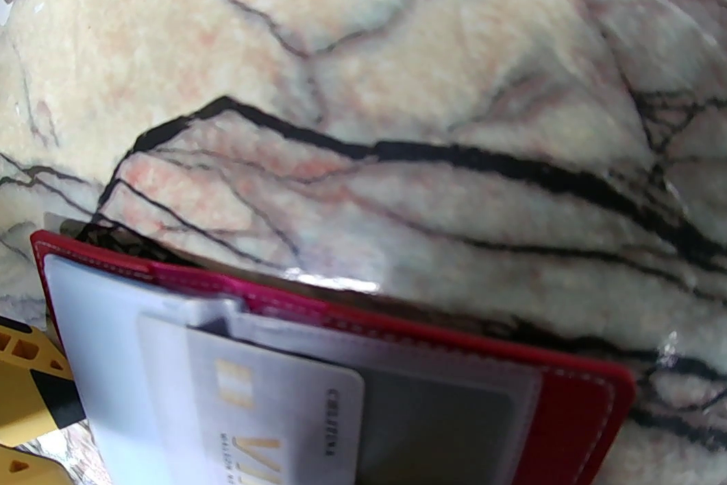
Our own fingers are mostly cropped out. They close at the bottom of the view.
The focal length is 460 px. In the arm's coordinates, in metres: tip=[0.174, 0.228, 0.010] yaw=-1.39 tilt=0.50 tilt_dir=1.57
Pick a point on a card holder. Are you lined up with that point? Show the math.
Card holder: pixel (575, 428)
Going straight down, the gripper lands at: (324, 474)
Gap right in the image ≈ 0.046 m
Gap up in the image ≈ 0.027 m
Image right, in the arm's axes = (cos(yaw), sin(yaw)) = (cos(-1.39), sin(-1.39)) = (0.180, -0.984)
Image up, in the arm's axes = (-sin(yaw), cos(yaw)) = (0.984, 0.180)
Move = gap right × image right + gap up × image up = 0.046 × (0.180, -0.984) + 0.027 × (0.984, 0.180) = (0.035, -0.040) m
New position = tip + move = (0.174, 0.228) + (0.035, -0.040) = (0.209, 0.188) m
Distance to move = √(0.035² + (-0.040)²) = 0.053 m
Lined up (within 0.02 m)? 0.053 ≥ 0.02, so no
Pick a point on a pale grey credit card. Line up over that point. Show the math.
Pale grey credit card: pixel (279, 413)
Going straight down, the gripper lands at: (324, 474)
Gap right in the image ≈ -0.011 m
Gap up in the image ≈ 0.014 m
Image right, in the arm's axes = (cos(yaw), sin(yaw)) = (cos(-1.39), sin(-1.39)) = (0.180, -0.984)
Image up, in the arm's axes = (-sin(yaw), cos(yaw)) = (0.984, 0.180)
Move = gap right × image right + gap up × image up = -0.011 × (0.180, -0.984) + 0.014 × (0.984, 0.180) = (0.012, 0.013) m
New position = tip + move = (0.174, 0.228) + (0.012, 0.013) = (0.186, 0.241) m
Distance to move = √(0.012² + 0.013²) = 0.018 m
Lined up before moving (within 0.02 m)? 0.018 < 0.02, so yes
